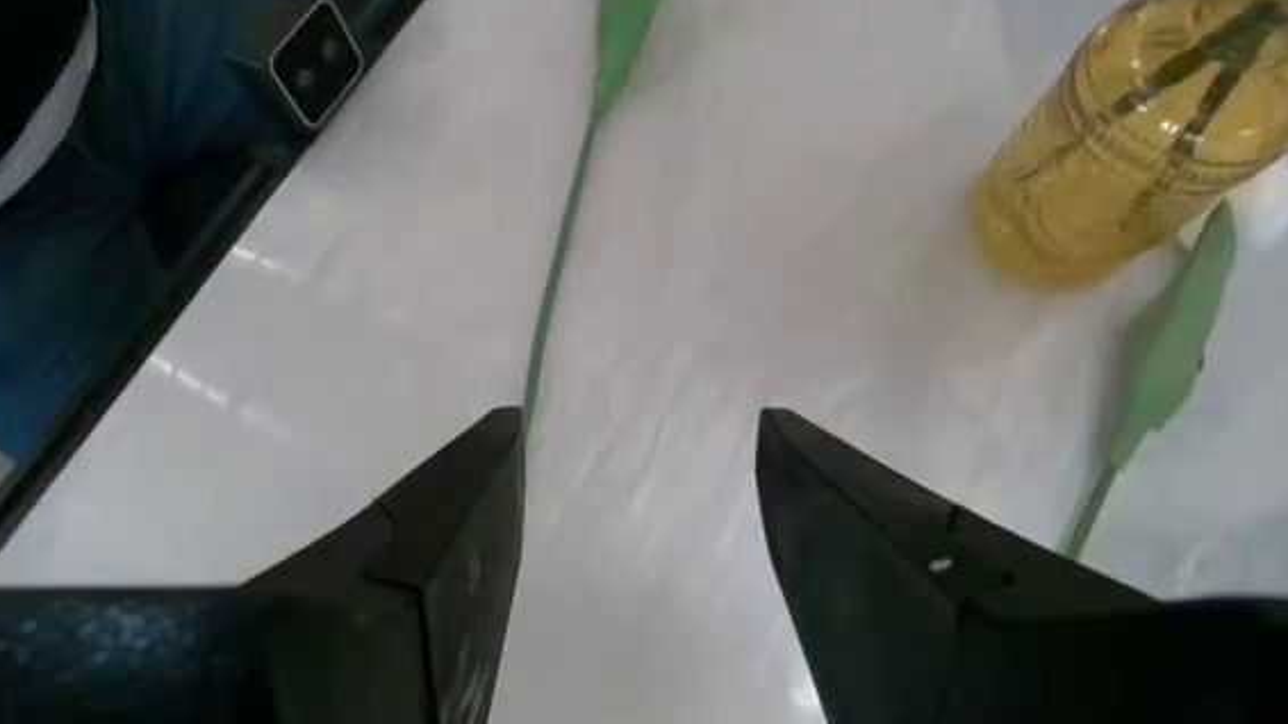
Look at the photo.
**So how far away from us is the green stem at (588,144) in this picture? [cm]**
32.9 cm or so.

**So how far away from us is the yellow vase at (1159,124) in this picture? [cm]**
21.6 cm or so.

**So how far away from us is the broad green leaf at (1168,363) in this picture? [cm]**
26.5 cm or so.

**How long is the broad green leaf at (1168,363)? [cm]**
It measures roughly 10.0 cm.

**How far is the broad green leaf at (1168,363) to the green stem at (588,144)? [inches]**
Looks like 9.4 in.

